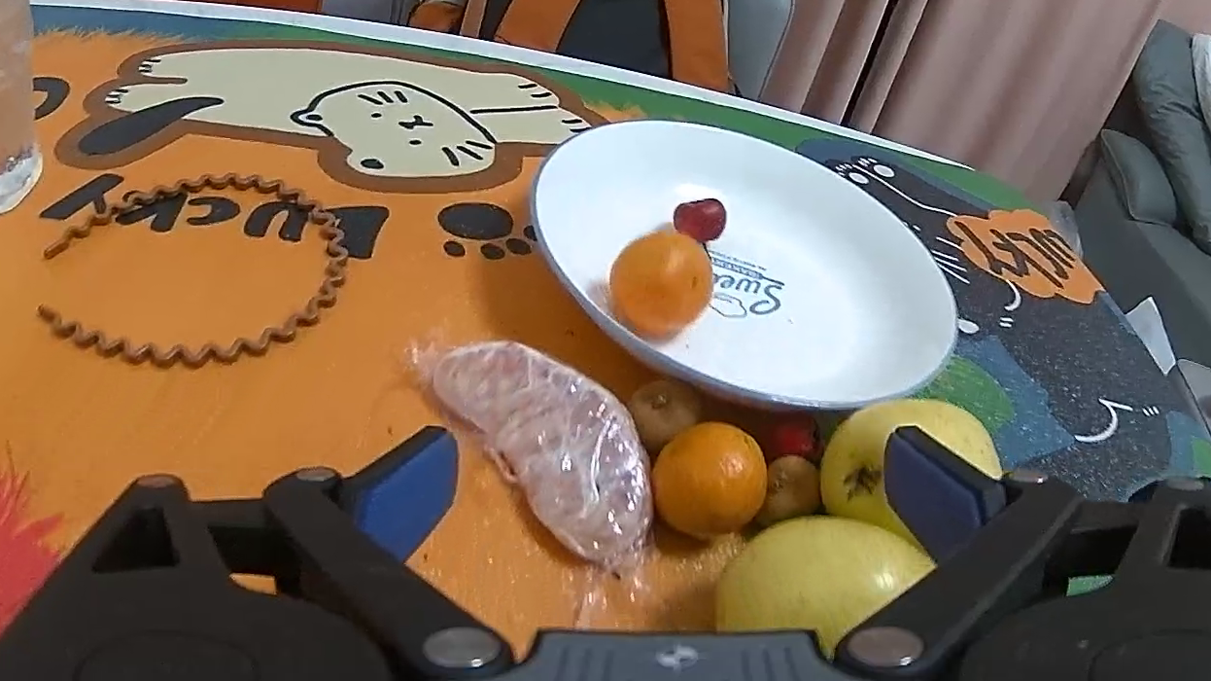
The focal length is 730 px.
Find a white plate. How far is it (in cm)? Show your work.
Location: (835, 310)
Opposite edges: (534, 187), (951, 348)
Apparent size = sqrt((951 - 534)**2 + (348 - 187)**2) = 447 px
True size ~ 19.7 cm
Depth = focal length * true size / apparent size = 730 * 19.7 / 447 = 32.2 cm
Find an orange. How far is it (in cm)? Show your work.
Location: (710, 473)
Opposite edges: (652, 489), (766, 470)
Apparent size = sqrt((766 - 652)**2 + (489 - 470)**2) = 116 px
True size ~ 3.7 cm
Depth = focal length * true size / apparent size = 730 * 3.7 / 116 = 23.3 cm
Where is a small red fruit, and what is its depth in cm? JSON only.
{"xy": [791, 433], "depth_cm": 26.0}
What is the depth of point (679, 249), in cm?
28.2
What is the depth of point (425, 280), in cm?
30.0
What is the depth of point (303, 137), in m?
0.356
